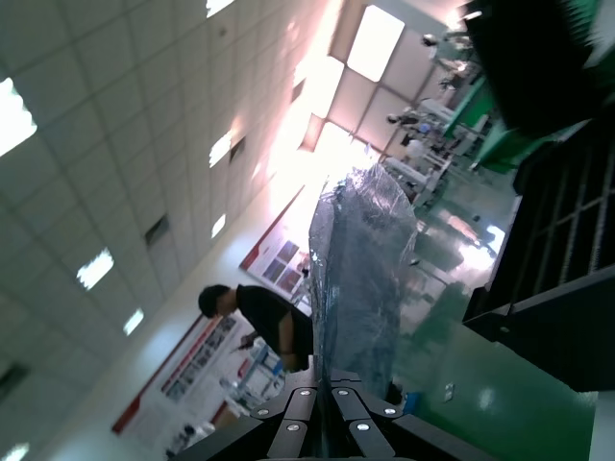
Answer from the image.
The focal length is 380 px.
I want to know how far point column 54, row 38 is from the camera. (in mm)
2905 mm.
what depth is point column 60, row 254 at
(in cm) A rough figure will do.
437 cm.
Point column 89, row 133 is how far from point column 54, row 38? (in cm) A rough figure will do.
101 cm.
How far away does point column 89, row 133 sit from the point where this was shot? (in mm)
3746 mm.
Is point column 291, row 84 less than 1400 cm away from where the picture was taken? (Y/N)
Y.
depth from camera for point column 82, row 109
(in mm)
3496 mm.
